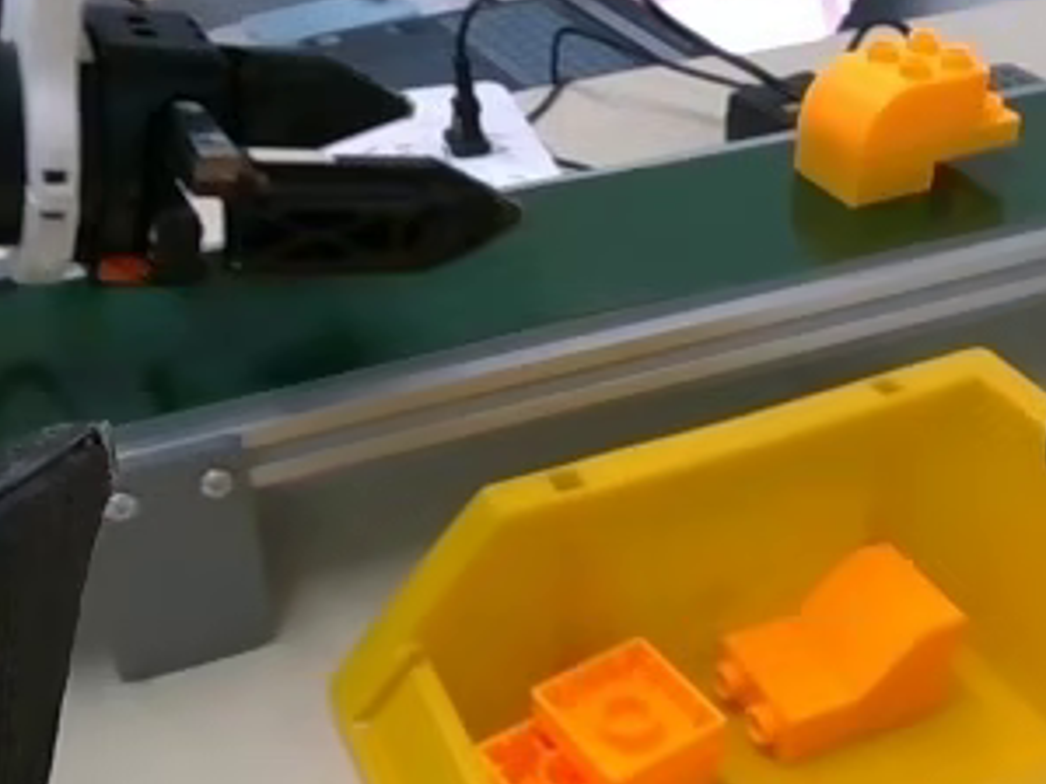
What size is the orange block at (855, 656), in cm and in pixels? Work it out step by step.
Real size ≈ 5.5 cm
Edges: (750, 726), (943, 599)
Apparent size = √((943 − 750)² + (726 − 599)²) = 231 px
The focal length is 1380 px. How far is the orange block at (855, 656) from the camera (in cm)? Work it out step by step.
Distance = focal length × real size / apparent size = 1380 × 5.5 / 231 = 32.9 cm
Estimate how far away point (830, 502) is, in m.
0.34
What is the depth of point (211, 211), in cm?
31.7
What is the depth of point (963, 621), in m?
0.32
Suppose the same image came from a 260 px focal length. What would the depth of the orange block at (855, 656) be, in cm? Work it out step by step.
Distance = focal length × real size / apparent size = 260 × 5.5 / 231 = 6.2 cm
